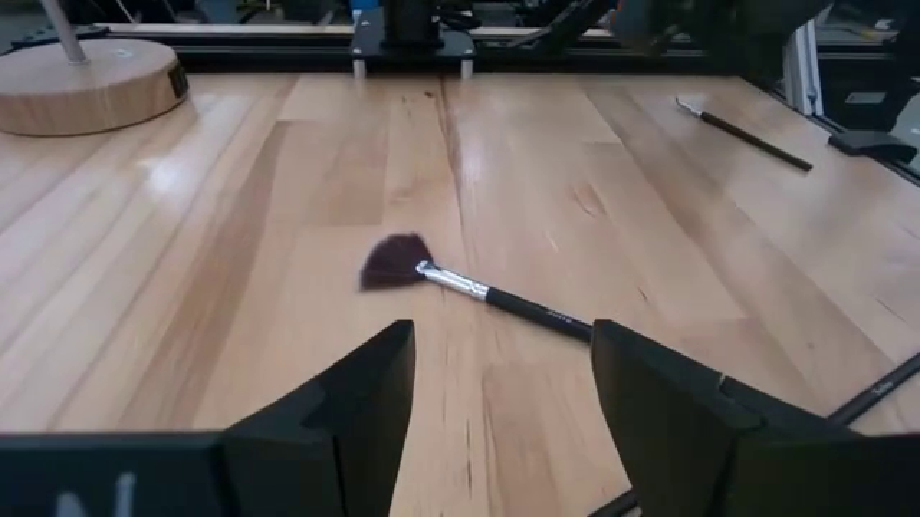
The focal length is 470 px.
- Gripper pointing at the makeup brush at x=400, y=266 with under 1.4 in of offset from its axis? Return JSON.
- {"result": false}
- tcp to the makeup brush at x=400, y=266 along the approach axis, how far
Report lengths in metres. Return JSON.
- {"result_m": 0.131}
